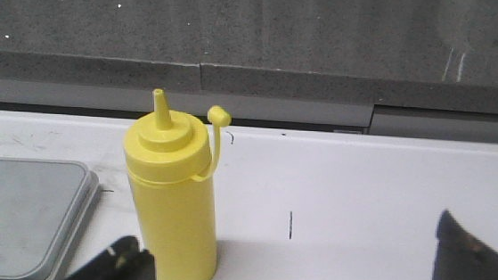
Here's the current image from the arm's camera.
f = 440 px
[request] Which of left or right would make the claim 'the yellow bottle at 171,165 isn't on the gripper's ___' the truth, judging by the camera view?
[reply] right
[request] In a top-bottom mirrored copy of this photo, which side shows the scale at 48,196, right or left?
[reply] left
